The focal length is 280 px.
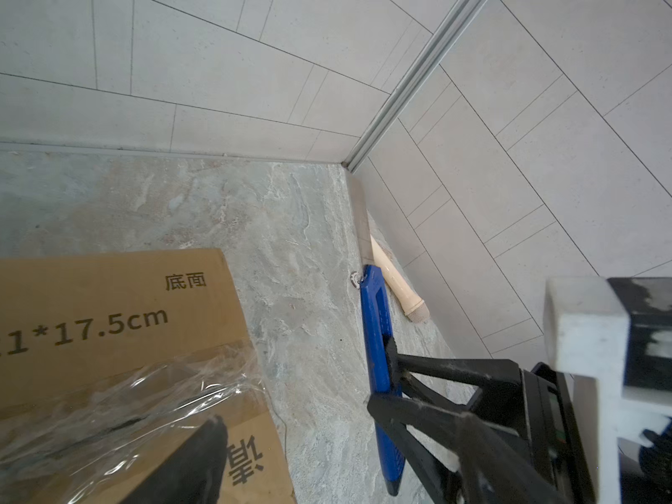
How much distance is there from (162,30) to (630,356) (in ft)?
1.717

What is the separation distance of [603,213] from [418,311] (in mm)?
361

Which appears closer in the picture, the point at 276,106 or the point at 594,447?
the point at 594,447

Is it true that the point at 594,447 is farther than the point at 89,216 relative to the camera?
No

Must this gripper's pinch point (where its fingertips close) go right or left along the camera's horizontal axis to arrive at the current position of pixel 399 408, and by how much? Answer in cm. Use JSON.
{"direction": "right", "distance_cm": 3.5}

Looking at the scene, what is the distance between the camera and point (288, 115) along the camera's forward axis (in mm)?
592

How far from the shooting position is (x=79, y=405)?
139 millimetres

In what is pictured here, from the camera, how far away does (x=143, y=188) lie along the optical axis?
0.432 metres

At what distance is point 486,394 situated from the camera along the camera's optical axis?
0.157 meters

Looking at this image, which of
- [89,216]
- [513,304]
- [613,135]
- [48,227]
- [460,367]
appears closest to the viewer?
[460,367]

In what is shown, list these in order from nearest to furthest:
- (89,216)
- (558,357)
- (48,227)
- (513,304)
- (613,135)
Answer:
(558,357) → (48,227) → (89,216) → (613,135) → (513,304)

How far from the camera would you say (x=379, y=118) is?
2.397ft

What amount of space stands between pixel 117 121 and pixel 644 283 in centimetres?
58.6

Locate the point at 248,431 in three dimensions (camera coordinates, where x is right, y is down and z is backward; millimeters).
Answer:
(-56, 107, -174)

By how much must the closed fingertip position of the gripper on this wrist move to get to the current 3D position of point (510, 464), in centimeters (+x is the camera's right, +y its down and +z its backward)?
(4.1, -0.8, 2.7)

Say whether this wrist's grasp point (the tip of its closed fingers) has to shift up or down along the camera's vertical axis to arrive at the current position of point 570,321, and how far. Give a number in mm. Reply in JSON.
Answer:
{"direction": "up", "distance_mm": 33}

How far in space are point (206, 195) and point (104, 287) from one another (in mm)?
338

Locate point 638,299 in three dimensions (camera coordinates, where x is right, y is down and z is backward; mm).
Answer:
(106, 16, -95)

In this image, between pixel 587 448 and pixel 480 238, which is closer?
pixel 587 448

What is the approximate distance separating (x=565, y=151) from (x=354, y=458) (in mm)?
607

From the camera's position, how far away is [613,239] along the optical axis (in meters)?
0.482

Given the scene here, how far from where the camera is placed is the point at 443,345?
63.6 centimetres

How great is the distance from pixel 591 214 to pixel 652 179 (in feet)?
0.276

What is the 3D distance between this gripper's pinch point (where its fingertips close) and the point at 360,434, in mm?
386

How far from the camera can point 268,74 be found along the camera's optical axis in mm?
498

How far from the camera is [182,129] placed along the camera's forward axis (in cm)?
50.1

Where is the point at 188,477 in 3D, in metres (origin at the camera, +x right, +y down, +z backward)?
(-0.037, 0.052, -0.068)
